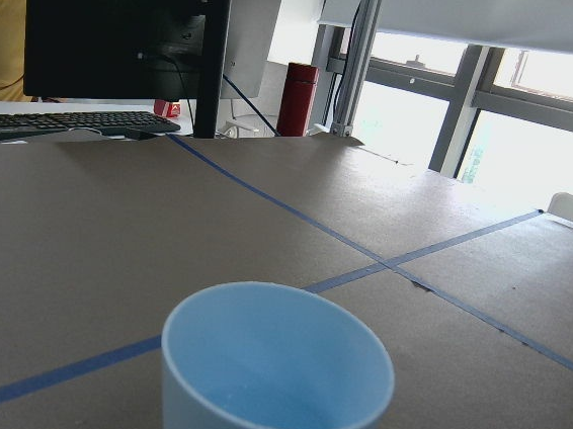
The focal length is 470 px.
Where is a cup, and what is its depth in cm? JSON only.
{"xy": [278, 379], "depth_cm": 19.8}
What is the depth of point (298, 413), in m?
0.195
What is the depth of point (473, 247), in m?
0.511
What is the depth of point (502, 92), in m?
2.017
